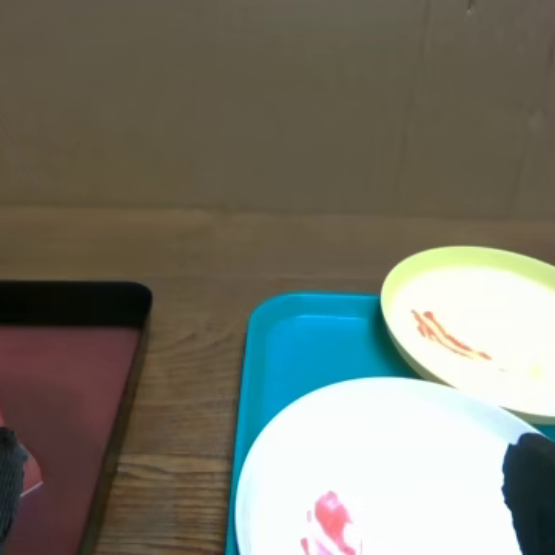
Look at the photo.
- teleop check: sideways distance from claw to the white plate at pixel (389, 461), in inches?
= 2.8 to the right
- In the gripper's own coordinates, how far up or down is the white plate at pixel (389, 461) from its approach axis, in inches?
= 5.9 down
- Is the white plate at pixel (389, 461) beyond where the jaws end up after a 10 inches advance along their pointing direction?
= No
